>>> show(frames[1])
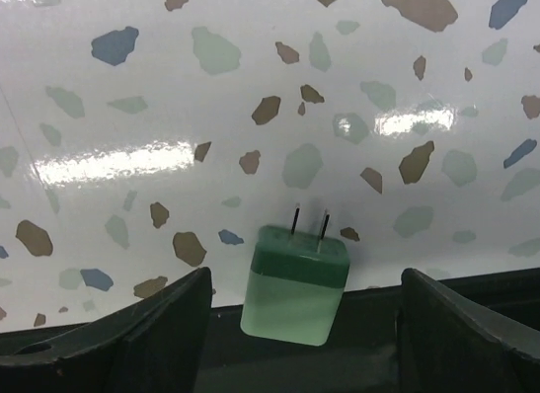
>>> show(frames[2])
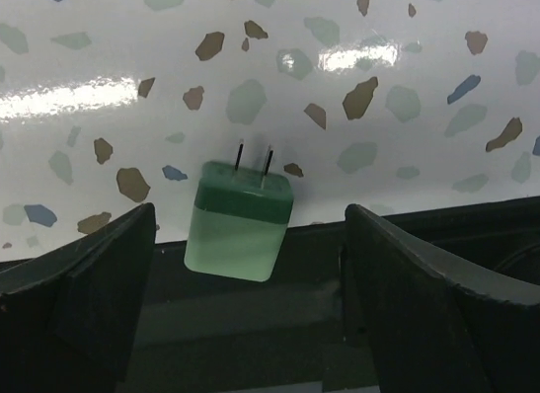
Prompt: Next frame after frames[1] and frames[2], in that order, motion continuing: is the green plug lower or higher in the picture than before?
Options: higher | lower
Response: higher

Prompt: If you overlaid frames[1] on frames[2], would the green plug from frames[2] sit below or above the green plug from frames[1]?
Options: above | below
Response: above

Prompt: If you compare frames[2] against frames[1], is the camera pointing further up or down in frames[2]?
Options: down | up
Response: down

